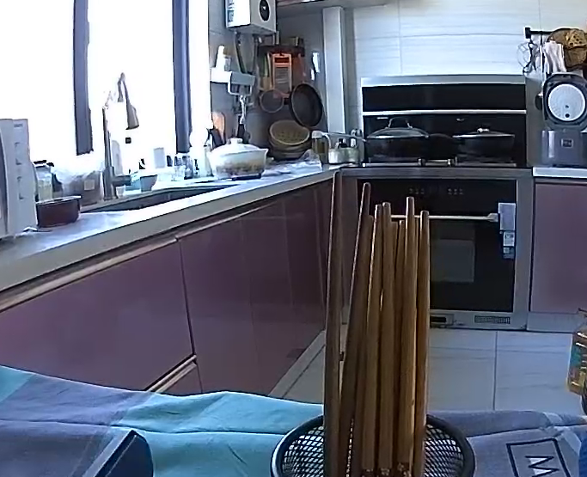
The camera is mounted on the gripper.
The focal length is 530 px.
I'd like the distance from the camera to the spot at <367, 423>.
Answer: ~0.23m
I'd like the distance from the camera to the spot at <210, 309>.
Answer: ~1.39m
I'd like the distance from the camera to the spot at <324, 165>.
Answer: ~2.58m
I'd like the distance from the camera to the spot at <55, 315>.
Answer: ~0.86m
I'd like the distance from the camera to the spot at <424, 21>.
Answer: ~2.67m
